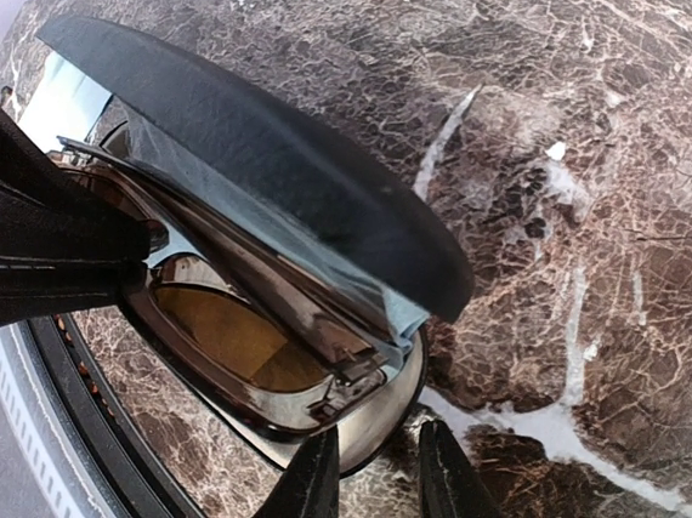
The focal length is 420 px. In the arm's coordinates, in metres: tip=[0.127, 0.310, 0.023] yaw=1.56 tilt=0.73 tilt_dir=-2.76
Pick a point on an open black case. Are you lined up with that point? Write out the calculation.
Open black case: pixel (279, 154)
Spot straight below the gripper: (394, 426)
Offset right in the picture ≈ 0.006 m, ignoring height (the point only appears left of the landing spot because of the viewpoint)
Offset up in the picture ≈ 0.051 m
Picture right, in the arm's axes = (cos(yaw), sin(yaw)) = (cos(1.56), sin(1.56)) = (0.011, 1.000)
Picture up, in the arm's axes = (-sin(yaw), cos(yaw)) = (-1.000, 0.011)
Move = offset right × picture right + offset up × picture up = 0.006 × (0.011, 1.000) + 0.051 × (-1.000, 0.011) = (-0.051, 0.007) m
Target = tip + move = (0.127, 0.310) + (-0.051, 0.007) = (0.076, 0.317) m
Length of the move = √((-0.051)² + 0.007²) = 0.051 m
Lined up (within 0.02 m)? 0.051 ≥ 0.02, so no
